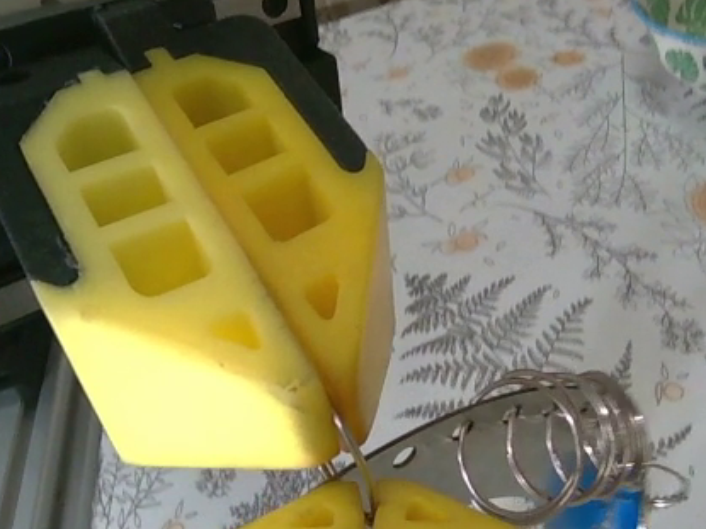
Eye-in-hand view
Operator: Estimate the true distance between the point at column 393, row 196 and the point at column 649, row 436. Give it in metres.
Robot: 0.196
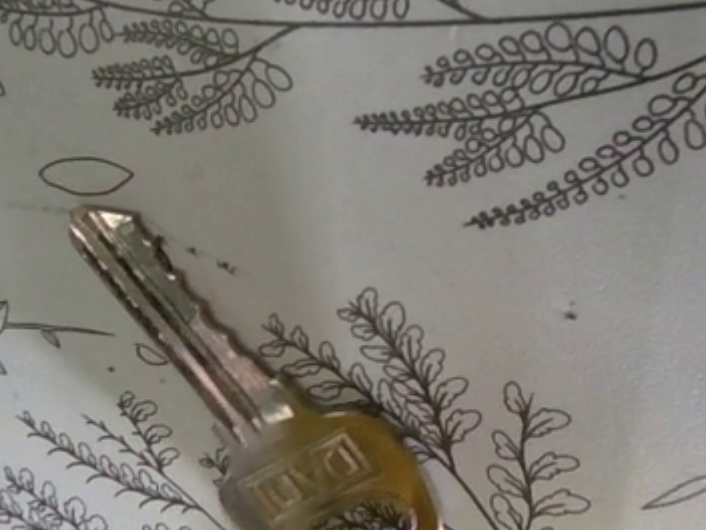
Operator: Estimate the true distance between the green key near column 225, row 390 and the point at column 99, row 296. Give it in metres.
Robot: 0.018
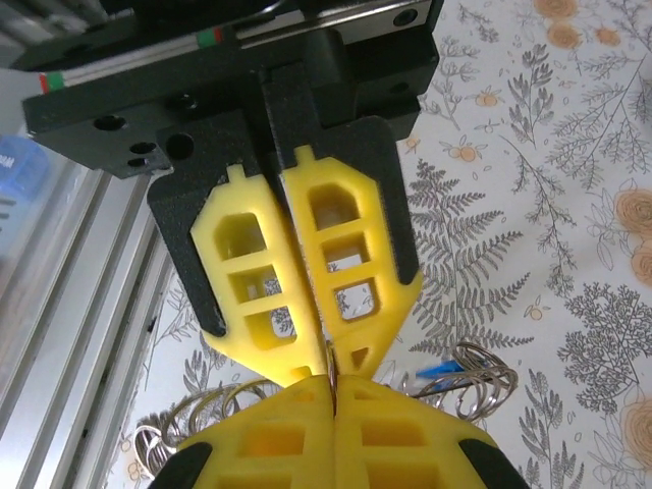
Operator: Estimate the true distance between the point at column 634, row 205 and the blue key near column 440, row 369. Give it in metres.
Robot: 0.189
